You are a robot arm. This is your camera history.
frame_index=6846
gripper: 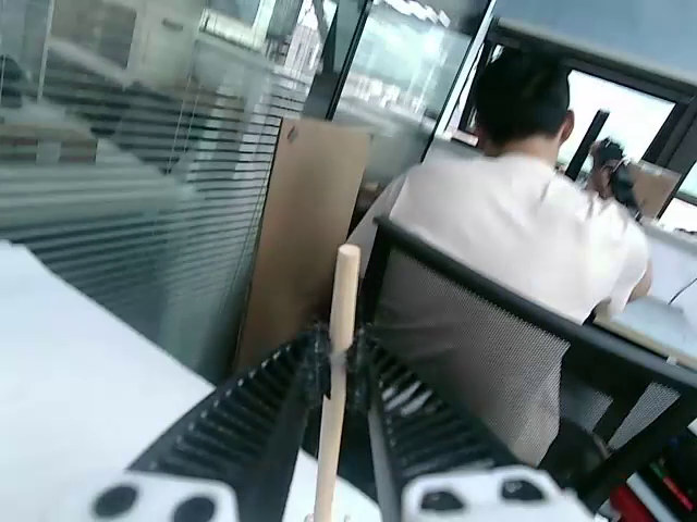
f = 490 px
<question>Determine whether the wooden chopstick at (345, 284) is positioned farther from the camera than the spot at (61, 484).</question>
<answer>no</answer>
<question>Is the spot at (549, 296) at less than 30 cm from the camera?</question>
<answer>no</answer>
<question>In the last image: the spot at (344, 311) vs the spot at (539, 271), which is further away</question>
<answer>the spot at (539, 271)</answer>
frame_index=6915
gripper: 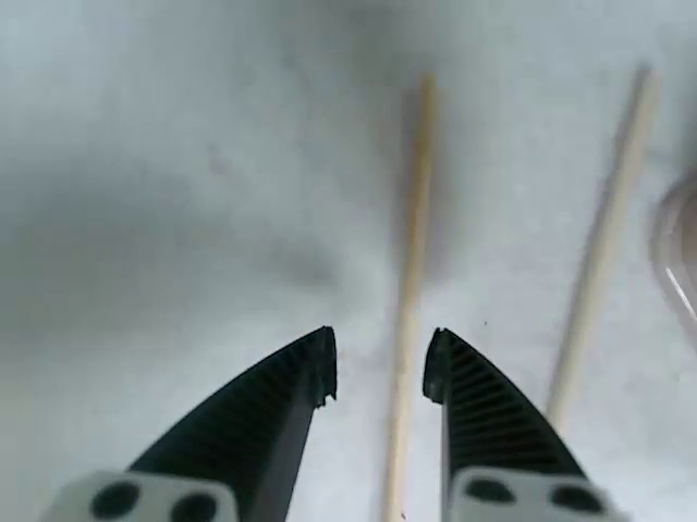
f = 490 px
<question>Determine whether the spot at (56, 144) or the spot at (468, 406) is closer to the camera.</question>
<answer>the spot at (468, 406)</answer>
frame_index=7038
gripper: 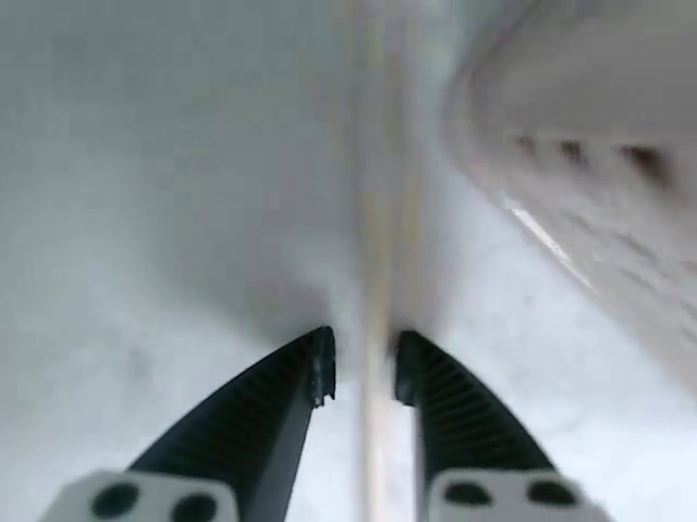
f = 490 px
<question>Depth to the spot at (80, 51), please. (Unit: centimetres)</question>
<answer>11.1 cm</answer>
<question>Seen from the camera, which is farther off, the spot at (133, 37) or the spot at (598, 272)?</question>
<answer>the spot at (598, 272)</answer>
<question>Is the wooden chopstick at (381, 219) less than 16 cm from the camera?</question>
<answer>yes</answer>
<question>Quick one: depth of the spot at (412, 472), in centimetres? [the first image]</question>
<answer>8.4 cm</answer>
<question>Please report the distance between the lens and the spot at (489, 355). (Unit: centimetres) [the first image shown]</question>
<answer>71.6 cm</answer>
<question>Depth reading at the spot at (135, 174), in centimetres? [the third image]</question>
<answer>12.0 cm</answer>
